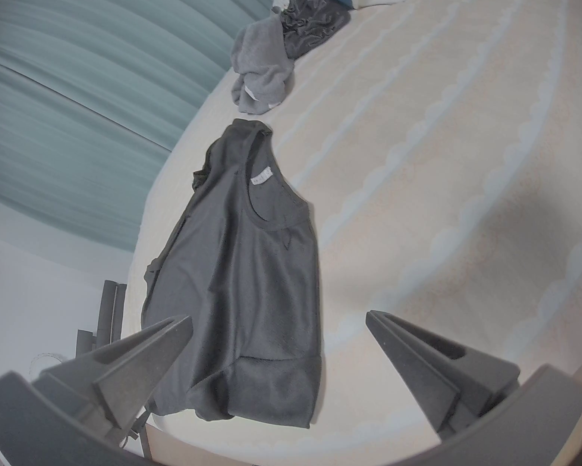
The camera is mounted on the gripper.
**Question:** Looking at this photo, is the spot at column 103, row 294 farther from the camera than the spot at column 112, row 130?
A: Yes
B: No
**Answer:** A

**Question:** What depth does the camera see the spot at column 373, row 59 at?
A: 7.4 in
B: 14.7 in
**Answer:** A

**Question:** What's the depth of the spot at column 198, row 366 in this frame?
A: 3.8 in
B: 7.1 in
**Answer:** B

**Question:** camera to the spot at column 233, row 228 longer than camera to the spot at column 363, row 359?
A: Yes
B: No
**Answer:** A

**Question:** From where this photo was taken, how far away is the spot at column 335, row 168?
A: 10.3 in
B: 7.3 in
**Answer:** B

**Question:** Let me check the distance from the spot at column 198, row 366 to the spot at column 112, row 130.
A: 70.4 in
B: 111.0 in
**Answer:** A

